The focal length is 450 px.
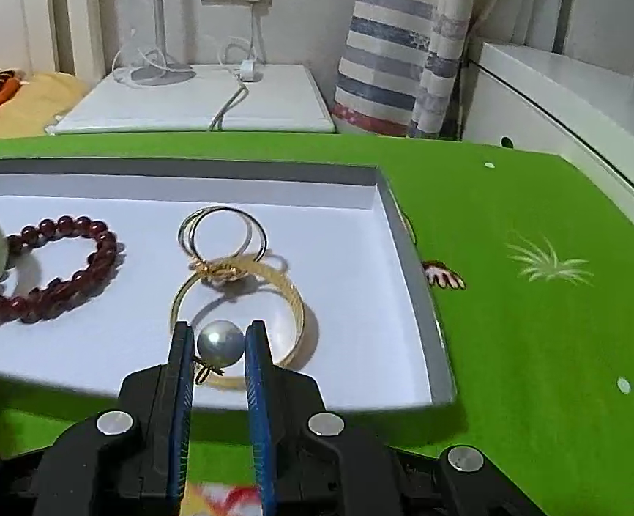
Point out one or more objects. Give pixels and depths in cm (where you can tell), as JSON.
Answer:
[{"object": "dark red bead bracelet", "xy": [68, 270]}, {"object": "shallow white tray", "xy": [418, 300], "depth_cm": 20.0}, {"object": "wide gold bangle", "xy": [287, 307]}]

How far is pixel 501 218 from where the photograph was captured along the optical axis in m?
0.311

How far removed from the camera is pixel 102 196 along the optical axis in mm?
271

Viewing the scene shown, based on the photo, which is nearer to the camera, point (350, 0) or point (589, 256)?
point (589, 256)

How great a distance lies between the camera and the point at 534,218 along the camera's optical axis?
0.317m

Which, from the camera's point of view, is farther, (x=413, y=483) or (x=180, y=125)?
(x=180, y=125)

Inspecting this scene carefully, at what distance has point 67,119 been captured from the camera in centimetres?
74.4

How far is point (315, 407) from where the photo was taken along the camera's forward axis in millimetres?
86

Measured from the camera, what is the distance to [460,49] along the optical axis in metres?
0.581

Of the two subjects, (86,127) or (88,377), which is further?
(86,127)

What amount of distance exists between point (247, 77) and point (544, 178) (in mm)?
746

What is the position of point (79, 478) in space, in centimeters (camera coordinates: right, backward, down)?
(-3.3, -5.4, 3.4)

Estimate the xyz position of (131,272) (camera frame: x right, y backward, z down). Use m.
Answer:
(-0.097, -0.224, 0.008)

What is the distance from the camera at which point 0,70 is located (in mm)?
833

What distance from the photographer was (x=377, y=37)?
2.540ft

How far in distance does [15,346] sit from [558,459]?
0.252 meters

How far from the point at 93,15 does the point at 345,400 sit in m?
1.113

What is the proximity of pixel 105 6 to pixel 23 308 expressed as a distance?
3.465 ft
